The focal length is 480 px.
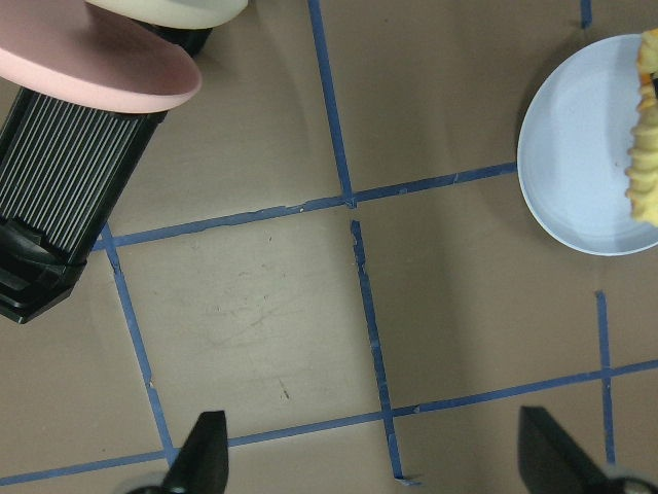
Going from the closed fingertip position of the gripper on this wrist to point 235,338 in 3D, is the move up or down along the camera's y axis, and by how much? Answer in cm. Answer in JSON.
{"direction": "down", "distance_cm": 3.7}

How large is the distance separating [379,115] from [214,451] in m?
0.376

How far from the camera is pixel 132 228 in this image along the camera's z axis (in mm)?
470

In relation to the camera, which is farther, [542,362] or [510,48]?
[542,362]

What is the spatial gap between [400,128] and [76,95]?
281 mm

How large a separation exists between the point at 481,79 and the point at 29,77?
0.366 m

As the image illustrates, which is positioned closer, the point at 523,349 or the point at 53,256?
the point at 53,256

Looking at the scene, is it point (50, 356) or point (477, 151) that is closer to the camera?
point (477, 151)

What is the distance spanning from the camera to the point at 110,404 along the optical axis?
0.509 metres

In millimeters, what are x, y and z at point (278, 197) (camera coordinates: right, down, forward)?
(-54, -48, 467)

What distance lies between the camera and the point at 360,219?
1.553 feet

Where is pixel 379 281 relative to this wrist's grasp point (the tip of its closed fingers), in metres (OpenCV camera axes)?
(0.036, -0.022, 0.327)

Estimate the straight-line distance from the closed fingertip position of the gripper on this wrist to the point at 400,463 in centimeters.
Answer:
42.1

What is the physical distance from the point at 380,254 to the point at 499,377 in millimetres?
189

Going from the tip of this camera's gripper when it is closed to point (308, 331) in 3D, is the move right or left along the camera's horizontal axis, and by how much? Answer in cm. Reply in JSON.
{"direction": "left", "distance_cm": 3.8}

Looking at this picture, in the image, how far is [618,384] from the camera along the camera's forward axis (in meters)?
0.519

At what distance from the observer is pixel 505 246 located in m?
0.483

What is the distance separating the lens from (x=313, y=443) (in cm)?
52.4

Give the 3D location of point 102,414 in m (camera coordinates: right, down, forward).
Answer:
(-0.249, 0.181, 0.511)

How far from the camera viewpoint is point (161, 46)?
0.384 metres

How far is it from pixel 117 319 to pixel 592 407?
520 mm

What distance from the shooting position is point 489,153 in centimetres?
46.3

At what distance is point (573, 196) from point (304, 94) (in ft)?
0.920

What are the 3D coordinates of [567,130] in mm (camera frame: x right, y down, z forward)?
(224, -111, 456)

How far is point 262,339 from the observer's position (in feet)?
1.632
